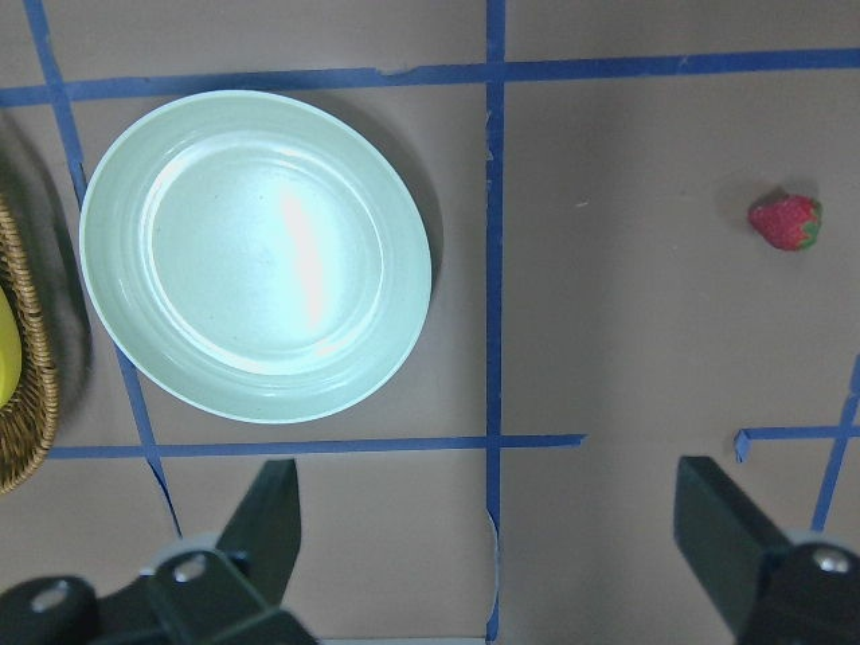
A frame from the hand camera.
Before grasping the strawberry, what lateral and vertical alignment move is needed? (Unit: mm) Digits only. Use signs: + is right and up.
+172, +53

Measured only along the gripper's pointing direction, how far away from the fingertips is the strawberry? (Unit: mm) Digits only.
200

